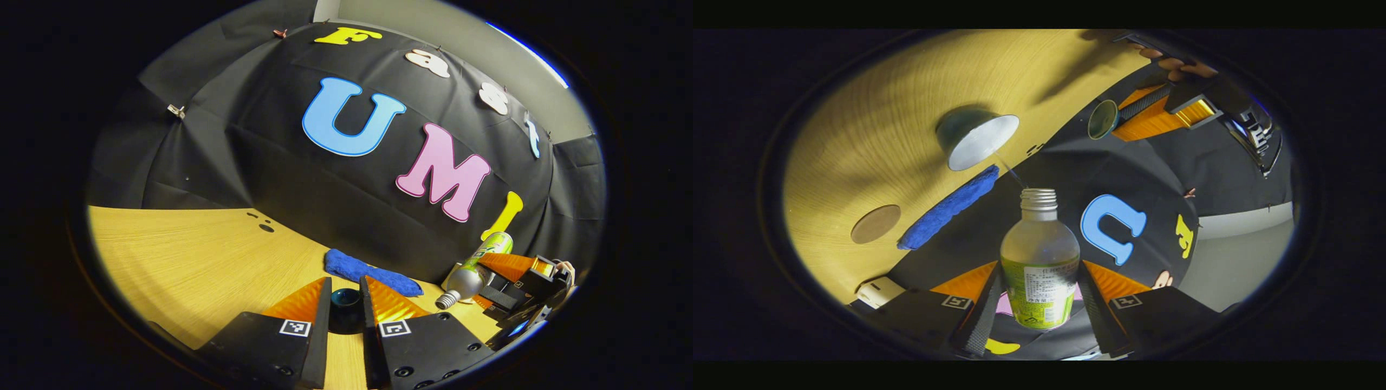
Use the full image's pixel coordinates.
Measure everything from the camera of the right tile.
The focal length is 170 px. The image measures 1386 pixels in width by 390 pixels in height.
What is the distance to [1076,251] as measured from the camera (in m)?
0.121

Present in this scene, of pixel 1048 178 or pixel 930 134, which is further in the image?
pixel 1048 178

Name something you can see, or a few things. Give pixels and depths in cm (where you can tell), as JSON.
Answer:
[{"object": "cloth", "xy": [949, 209], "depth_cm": 31.7}, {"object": "cup", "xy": [977, 138]}, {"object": "coaster", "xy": [876, 224]}, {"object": "lid", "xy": [1102, 119]}, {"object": "bottle", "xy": [1040, 260], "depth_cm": 10.7}]

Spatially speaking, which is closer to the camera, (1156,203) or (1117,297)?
(1117,297)

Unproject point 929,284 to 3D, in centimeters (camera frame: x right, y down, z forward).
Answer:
(-34.1, 26.7, 35.6)

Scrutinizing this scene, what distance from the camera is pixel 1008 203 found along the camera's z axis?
55.5cm

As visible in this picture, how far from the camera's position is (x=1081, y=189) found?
2.273 ft

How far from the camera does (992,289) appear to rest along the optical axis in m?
0.097

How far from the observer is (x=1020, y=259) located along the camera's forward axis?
0.109 m

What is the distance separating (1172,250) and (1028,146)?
0.872 m

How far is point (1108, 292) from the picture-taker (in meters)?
0.085

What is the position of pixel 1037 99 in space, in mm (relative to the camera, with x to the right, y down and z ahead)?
(-3, -207, 214)

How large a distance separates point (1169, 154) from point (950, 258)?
977mm

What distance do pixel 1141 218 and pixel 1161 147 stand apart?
38.3 cm

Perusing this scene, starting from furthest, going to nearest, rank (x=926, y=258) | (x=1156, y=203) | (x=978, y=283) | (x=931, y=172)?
(x=1156, y=203) > (x=926, y=258) > (x=931, y=172) > (x=978, y=283)

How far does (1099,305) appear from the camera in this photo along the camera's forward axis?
73 millimetres

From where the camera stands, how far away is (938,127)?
0.114 metres

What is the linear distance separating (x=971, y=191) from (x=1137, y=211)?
2.165 ft
